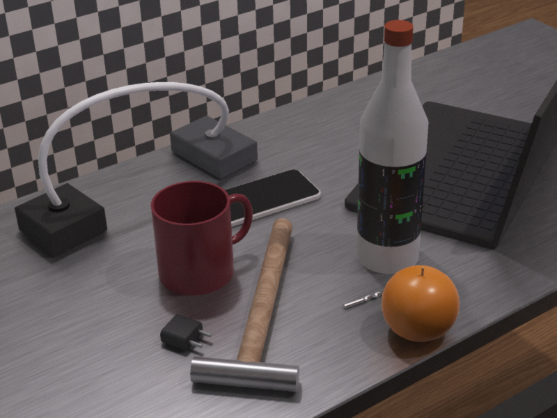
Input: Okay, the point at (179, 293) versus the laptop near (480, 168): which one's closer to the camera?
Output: The point at (179, 293).
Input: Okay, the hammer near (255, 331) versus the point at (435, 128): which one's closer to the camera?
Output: The hammer near (255, 331).
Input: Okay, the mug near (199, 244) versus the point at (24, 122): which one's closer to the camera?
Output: The mug near (199, 244).
